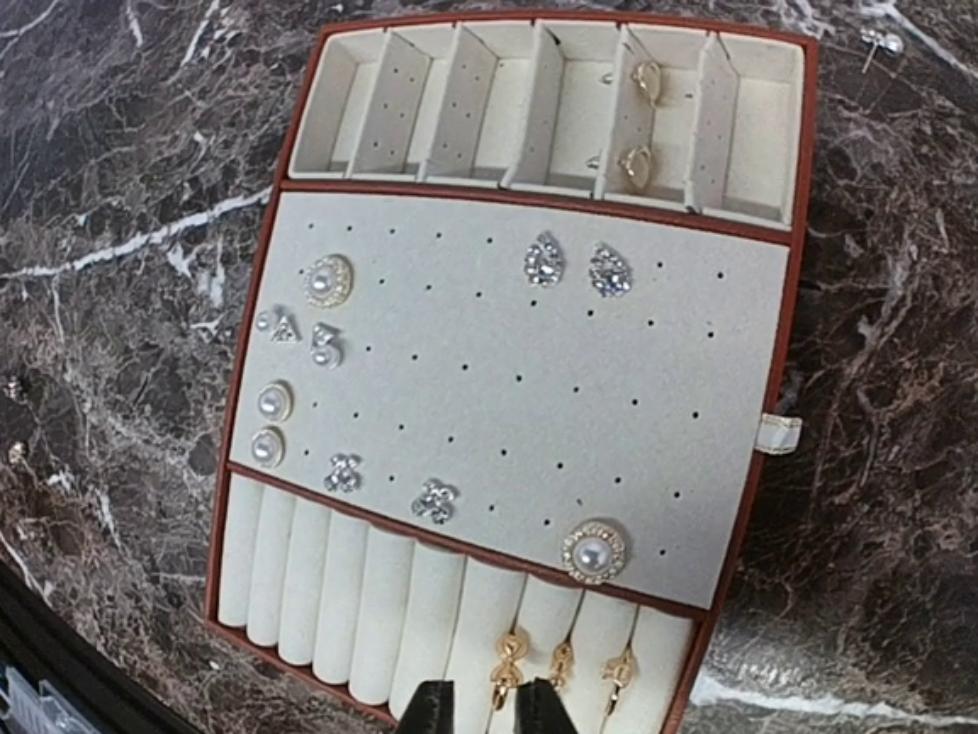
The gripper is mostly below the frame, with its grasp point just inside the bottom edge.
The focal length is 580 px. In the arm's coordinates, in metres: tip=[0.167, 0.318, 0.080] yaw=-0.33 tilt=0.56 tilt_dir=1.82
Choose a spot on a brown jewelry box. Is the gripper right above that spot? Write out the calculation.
Brown jewelry box: pixel (790, 238)
Spot straight below the gripper: (547, 617)
Error right in the picture: about 0.060 m
Error up in the picture: about 0.093 m
Picture right, in the arm's axes = (cos(yaw), sin(yaw)) = (cos(-0.33), sin(-0.33)) = (0.946, -0.324)
Picture up, in the arm's axes = (-sin(yaw), cos(yaw)) = (0.324, 0.946)
Move = error right * picture right + error up * picture up = 0.060 * (0.946, -0.324) + 0.093 * (0.324, 0.946) = (0.087, 0.069) m
Target = tip + move = (0.167, 0.318) + (0.087, 0.069) = (0.254, 0.387) m
Length of the move = sqrt(0.087^2 + 0.069^2) = 0.111 m
Lined up (within 0.02 m)? 0.111 >= 0.02, so no
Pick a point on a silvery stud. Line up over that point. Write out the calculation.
Silvery stud: pixel (544, 262)
Spot straight below the gripper: (547, 617)
Error right in the picture: about 0.000 m
Error up in the picture: about 0.089 m
Picture right, in the arm's axes = (cos(yaw), sin(yaw)) = (cos(-0.33), sin(-0.33)) = (0.946, -0.324)
Picture up, in the arm's axes = (-sin(yaw), cos(yaw)) = (0.324, 0.946)
Move = error right * picture right + error up * picture up = 0.000 * (0.946, -0.324) + 0.089 * (0.324, 0.946) = (0.029, 0.084) m
Target = tip + move = (0.167, 0.318) + (0.029, 0.084) = (0.196, 0.402) m
Length of the move = sqrt(0.029^2 + 0.084^2) = 0.089 m
Lined up before moving (within 0.02 m)? 0.089 >= 0.02, so no
